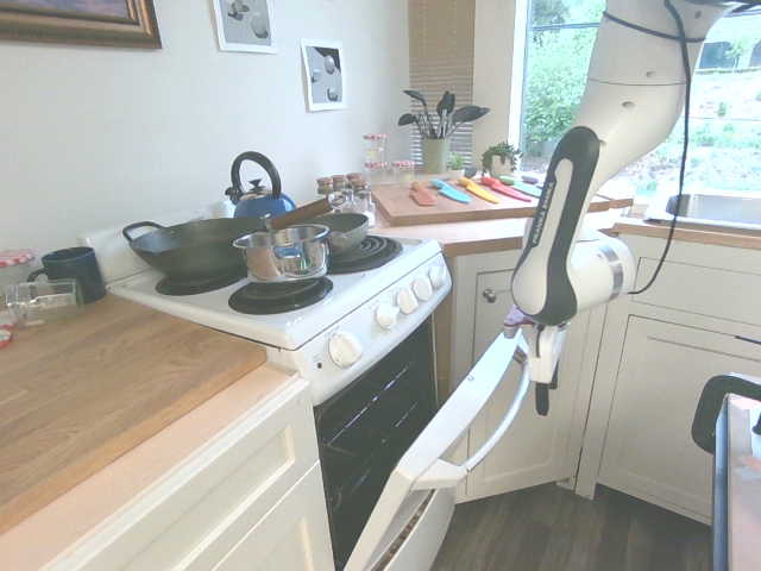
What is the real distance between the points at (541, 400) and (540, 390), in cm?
2.1
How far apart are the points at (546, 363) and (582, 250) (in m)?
0.187
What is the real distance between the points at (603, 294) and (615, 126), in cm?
21.8
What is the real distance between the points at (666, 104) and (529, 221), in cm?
24.6
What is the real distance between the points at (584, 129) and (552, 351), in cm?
35.2
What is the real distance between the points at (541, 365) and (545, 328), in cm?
5.9
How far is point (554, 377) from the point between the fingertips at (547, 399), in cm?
4.6
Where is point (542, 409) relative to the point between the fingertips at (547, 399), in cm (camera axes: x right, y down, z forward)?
-2.4, 0.8, -4.4
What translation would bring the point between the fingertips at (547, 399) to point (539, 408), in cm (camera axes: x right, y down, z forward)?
-2.9, 0.6, -4.2
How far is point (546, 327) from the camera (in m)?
0.743
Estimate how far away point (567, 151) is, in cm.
55.6
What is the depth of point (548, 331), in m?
0.732
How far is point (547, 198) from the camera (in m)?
0.589
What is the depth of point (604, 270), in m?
0.622
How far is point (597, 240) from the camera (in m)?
0.654
